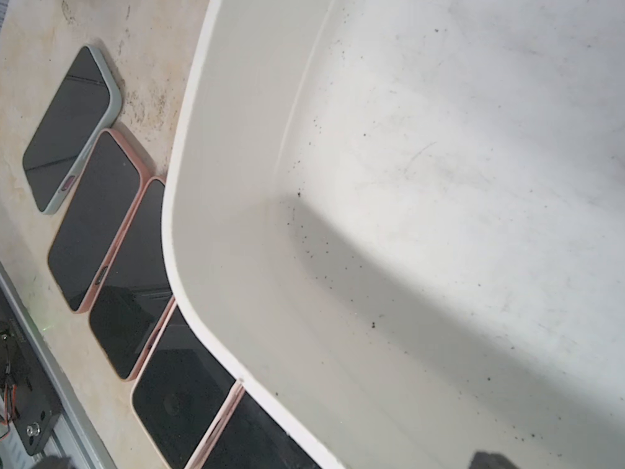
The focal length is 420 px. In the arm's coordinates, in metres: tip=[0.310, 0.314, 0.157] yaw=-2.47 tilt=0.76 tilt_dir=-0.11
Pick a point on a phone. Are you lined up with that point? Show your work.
Phone: pixel (87, 100)
Going straight down, the gripper lands at: (429, 336)
Offset right in the picture ≈ -0.293 m
Offset up in the picture ≈ 0.159 m
Picture right, in the arm's axes = (cos(yaw), sin(yaw)) = (cos(-2.47), sin(-2.47)) = (-0.783, -0.622)
Picture up, in the arm's axes = (-sin(yaw), cos(yaw)) = (0.622, -0.783)
Move = offset right × picture right + offset up × picture up = -0.293 × (-0.783, -0.622) + 0.159 × (0.622, -0.783) = (0.328, 0.058) m
New position = tip + move = (0.310, 0.314) + (0.328, 0.058) = (0.638, 0.372) m
Length of the move = √(0.328² + 0.058²) = 0.333 m
Lined up (within 0.02 m)? 0.333 ≥ 0.02, so no
